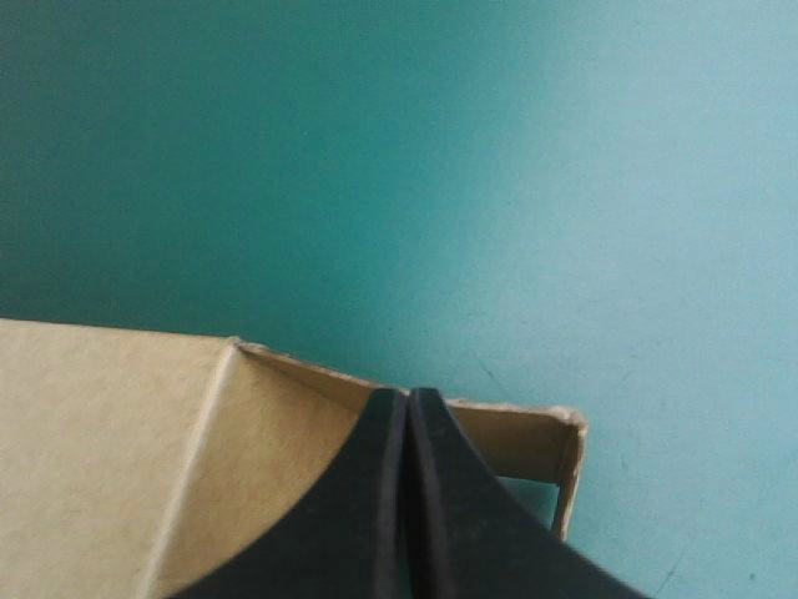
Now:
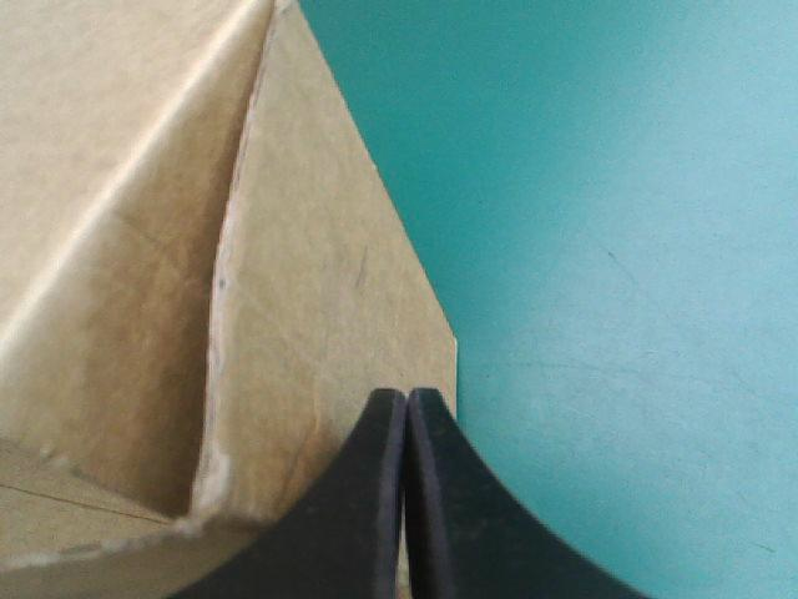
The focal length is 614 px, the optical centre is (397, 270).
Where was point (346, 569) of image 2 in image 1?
on the gripper
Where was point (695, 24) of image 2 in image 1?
[553, 190]
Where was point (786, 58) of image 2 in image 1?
[618, 221]
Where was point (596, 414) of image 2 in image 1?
hidden
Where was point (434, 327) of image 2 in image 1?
hidden
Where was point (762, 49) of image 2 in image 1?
[601, 213]
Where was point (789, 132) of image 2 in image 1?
[621, 281]
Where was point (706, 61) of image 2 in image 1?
[561, 221]
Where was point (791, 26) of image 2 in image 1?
[622, 195]
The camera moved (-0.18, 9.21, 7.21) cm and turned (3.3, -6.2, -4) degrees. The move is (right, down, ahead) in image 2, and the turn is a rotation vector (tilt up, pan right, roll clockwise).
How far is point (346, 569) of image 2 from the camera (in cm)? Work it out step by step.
Match in image 1: it moves with the camera, so can't triangulate
Estimated depth ≈ 6.3 cm
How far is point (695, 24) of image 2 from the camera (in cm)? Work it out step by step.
Match in image 1: (553, 190)
Lens distortion: small
With the camera's turn undone = (553, 190) rotated by (-3.3, 6.2, 4) degrees = (629, 237)
Shift in y = 237 - 24 = 213 px
Pixels from centre = 237 - 270 = -33 px
Depth = (focal length × move down - pixels from centre × move ahead) / shift = (614 × 9.21 - (-33) × 7.21) / 213 = (5654.94 - (-237.93)) / 213 = 5892.87 / 213 = 27.7 cm
